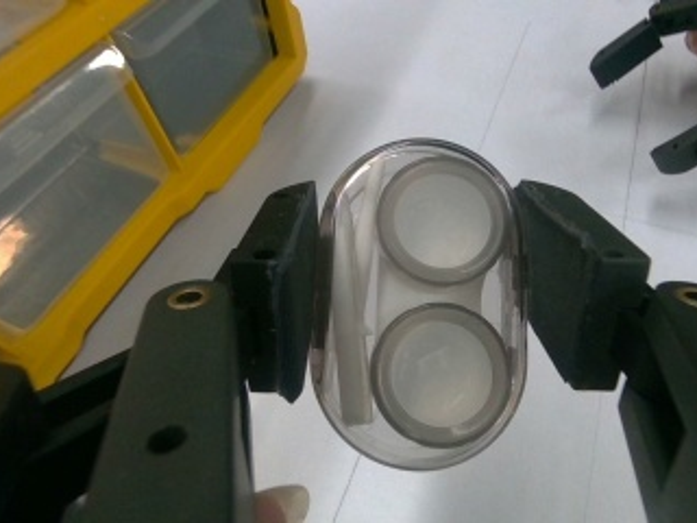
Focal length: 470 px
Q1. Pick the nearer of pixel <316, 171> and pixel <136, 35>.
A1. pixel <136, 35>

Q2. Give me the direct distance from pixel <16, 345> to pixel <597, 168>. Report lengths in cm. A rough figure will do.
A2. 32 centimetres

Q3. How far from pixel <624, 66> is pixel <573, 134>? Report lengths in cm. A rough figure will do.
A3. 5 centimetres

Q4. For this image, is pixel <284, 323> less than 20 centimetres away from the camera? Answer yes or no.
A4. yes

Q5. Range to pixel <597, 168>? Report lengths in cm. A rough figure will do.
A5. 28 centimetres

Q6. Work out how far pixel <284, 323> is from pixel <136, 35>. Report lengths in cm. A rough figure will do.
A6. 20 centimetres

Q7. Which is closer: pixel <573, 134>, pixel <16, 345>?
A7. pixel <16, 345>

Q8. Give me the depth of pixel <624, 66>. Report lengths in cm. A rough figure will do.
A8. 29 centimetres

